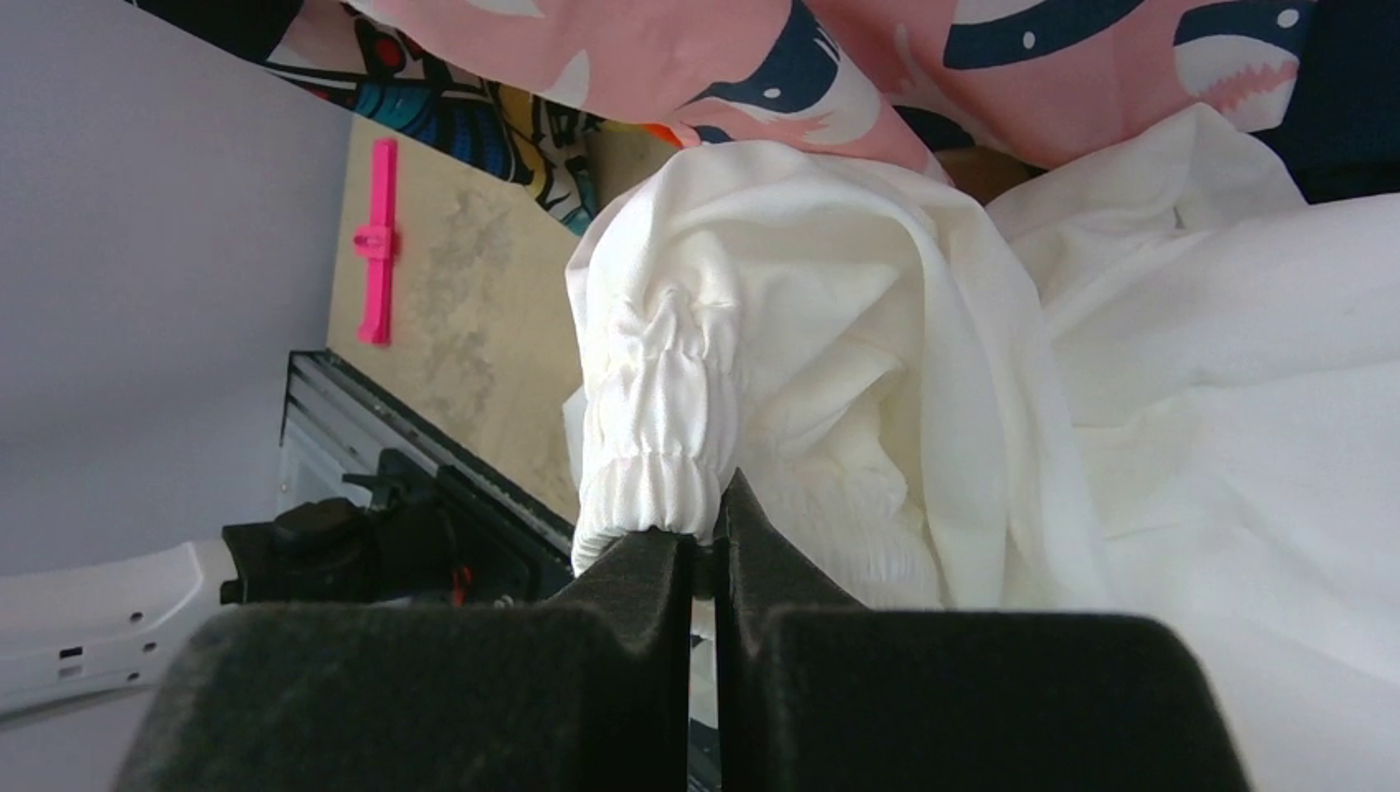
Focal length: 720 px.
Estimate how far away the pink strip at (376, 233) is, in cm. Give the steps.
Physical size ≈ 16.0 cm
Edges: (376, 141), (376, 345)
Apparent size = 345 - 141 = 204 px
Depth = focal length × physical size / apparent size = 720 × 16.0 / 204 = 56.5 cm
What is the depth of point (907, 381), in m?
0.174
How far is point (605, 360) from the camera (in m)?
0.129
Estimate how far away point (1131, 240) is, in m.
0.208
